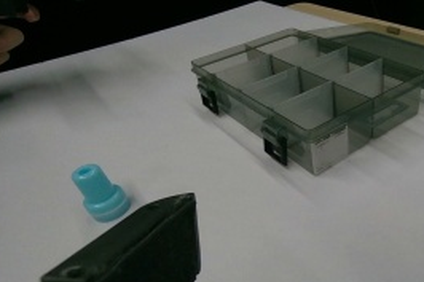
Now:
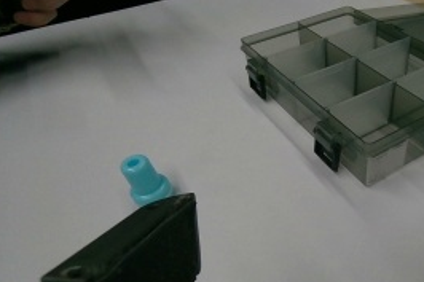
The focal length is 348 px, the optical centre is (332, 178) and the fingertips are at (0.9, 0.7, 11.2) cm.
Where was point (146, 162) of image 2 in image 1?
[98, 170]
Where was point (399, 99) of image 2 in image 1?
[340, 97]
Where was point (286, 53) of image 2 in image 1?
[234, 69]
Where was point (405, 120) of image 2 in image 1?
[346, 112]
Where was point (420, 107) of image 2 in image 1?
[360, 103]
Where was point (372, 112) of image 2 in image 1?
[316, 110]
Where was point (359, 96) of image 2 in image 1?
[301, 95]
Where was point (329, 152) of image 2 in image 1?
[276, 147]
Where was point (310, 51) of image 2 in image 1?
[256, 66]
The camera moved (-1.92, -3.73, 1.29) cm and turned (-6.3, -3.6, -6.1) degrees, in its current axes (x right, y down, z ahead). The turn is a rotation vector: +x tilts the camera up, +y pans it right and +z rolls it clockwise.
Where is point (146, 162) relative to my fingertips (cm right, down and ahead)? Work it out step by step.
Match in image 1: (98, 170)
Lens distortion: small
Corrected for the turn = (98, 170) rotated by (6.3, 3.6, 6.1) degrees = (130, 109)
Disparity in y = 109 − 162 = -53 px
Pixels from centre = 109 − 178 = -69 px
Depth = (focal length × move down − pixels from centre × move ahead) / disparity = (348 × (-3.73) − (-69) × 1.29) / (-53) = (-1298.04 − (-89.01)) / (-53) = -1209.03 / (-53) = 22.8 cm
Right of the camera = (x − centre x) × depth / focal length = (146 − 332) × 22.8 / 348 = -12.2 cm
Down from the camera = (y − centre y) × depth / focal length = (162 − 178) × 22.8 / 348 = -1.0 cm
From the fingertips = (right, down, depth) − fingertips = (-12.2, -1.0, 22.8) − (0.9, 0.7, 11.2) = (-13.1, -1.7, 11.6) cm
Is that point where the fingertips would close? no
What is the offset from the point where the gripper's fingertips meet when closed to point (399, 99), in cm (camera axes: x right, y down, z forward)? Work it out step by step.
Match in image 1: (340, 97)
Lens distortion: small
Corrected for the turn = (340, 97) rotated by (6.3, 3.6, 6.1) degrees = (374, 58)
Disparity in y = 58 − 99 = -41 px
Pixels from centre = 58 − 178 = -120 px
Depth = (focal length × move down − pixels from centre × move ahead) / disparity = (348 × (-3.73) − (-120) × 1.29) / (-41) = (-1298.04 − (-154.8)) / (-41) = -1143.24 / (-41) = 27.9 cm
Right of the camera = (x − centre x) × depth / focal length = (399 − 332) × 27.9 / 348 = 5.4 cm
Down from the camera = (y − centre y) × depth / focal length = (99 − 178) × 27.9 / 348 = -6.3 cm
From the fingertips = (right, down, depth) − fingertips = (5.4, -6.3, 27.9) − (0.9, 0.7, 11.2) = (4.5, -7.0, 16.7) cm
Is that point where the fingertips would close? no
